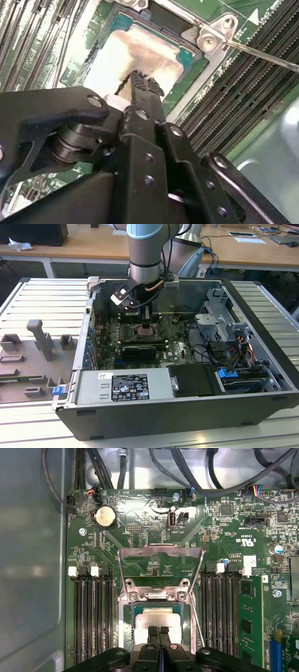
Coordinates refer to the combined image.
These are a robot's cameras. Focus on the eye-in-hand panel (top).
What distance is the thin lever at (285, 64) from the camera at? 0.122 m
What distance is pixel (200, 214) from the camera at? 0.085 m
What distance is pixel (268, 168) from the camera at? 0.189 m
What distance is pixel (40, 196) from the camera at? 0.224 m
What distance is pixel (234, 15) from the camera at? 0.159 m
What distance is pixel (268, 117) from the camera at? 0.195 m
